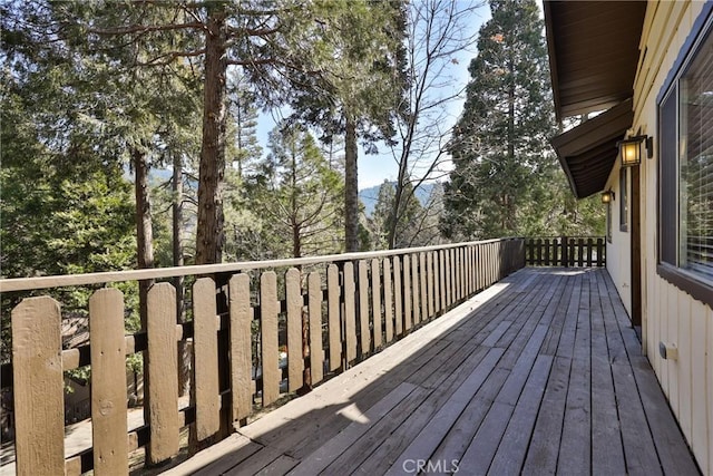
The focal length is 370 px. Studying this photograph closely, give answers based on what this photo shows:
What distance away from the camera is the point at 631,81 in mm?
4316

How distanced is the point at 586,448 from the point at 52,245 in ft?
42.7

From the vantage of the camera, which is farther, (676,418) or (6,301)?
(6,301)

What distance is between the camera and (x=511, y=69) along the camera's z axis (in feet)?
52.6

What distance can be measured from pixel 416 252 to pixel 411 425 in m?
1.90

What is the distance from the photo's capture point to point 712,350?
1418 millimetres

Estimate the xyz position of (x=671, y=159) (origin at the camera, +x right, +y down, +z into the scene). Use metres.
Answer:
(1.76, -0.44, 2.04)

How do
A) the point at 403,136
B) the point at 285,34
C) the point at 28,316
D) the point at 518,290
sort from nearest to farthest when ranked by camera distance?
the point at 28,316, the point at 285,34, the point at 518,290, the point at 403,136

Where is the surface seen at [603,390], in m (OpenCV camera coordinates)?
(1.60, 0.99, 2.37)

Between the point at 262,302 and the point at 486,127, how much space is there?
10.1 metres

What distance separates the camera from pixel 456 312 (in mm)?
4570

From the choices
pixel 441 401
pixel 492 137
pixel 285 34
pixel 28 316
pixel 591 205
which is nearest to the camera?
pixel 28 316

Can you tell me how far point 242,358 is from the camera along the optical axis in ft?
6.19

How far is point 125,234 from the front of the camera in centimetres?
1168

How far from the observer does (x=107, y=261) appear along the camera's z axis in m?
10.9

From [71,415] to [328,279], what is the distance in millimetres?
12279

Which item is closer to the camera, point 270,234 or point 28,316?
point 28,316

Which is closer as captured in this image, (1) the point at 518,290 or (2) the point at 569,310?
(2) the point at 569,310

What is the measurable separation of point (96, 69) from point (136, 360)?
714 centimetres

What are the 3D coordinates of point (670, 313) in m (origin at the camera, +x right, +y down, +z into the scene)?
(1.81, 0.44, 2.11)

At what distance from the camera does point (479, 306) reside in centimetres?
500

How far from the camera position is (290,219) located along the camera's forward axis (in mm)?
13188

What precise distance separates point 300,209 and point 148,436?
39.0 feet
